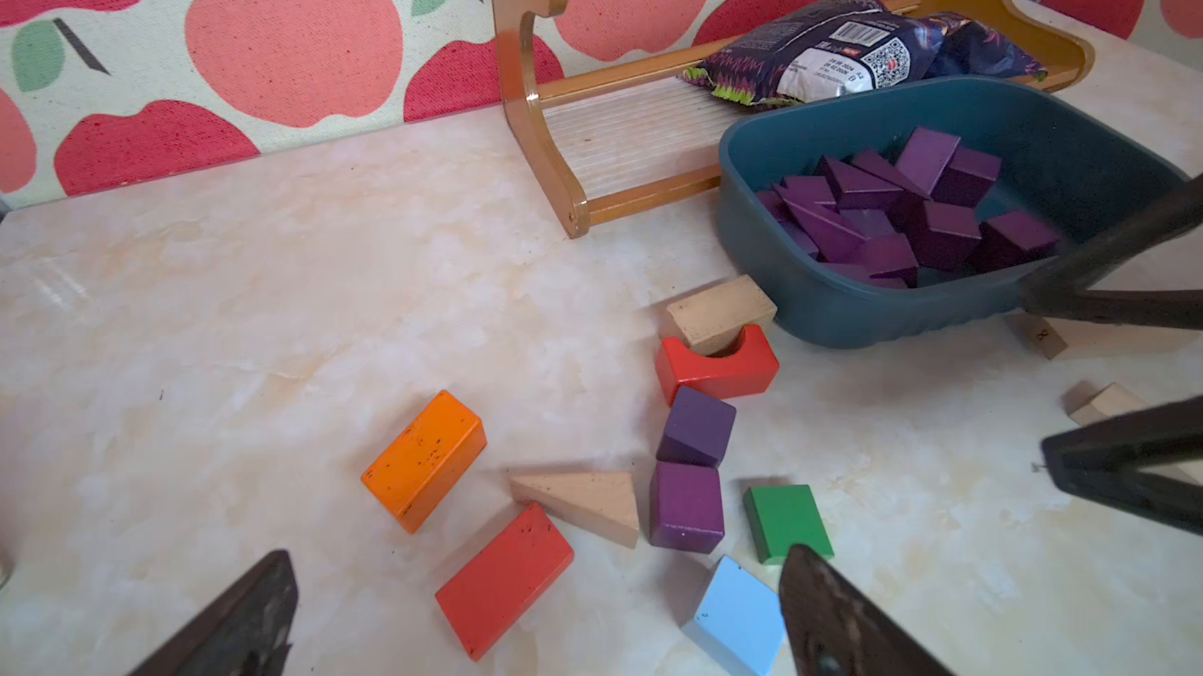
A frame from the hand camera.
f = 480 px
Query: In a y-up frame laid over the photo, is the y component of the offset vector from the orange block seen at (423, 462) toward the cube seen at (737, 629) negative or positive?
Result: negative
Query: Approaching the purple brick seen at (685, 486) to sweep it apart from the orange block seen at (423, 462): come at it from the right or left, in camera terms?
Result: left
Query: If the cube seen at (737, 629) got shoved away from the orange block seen at (423, 462), would it move to the right from the camera's view?
Result: yes
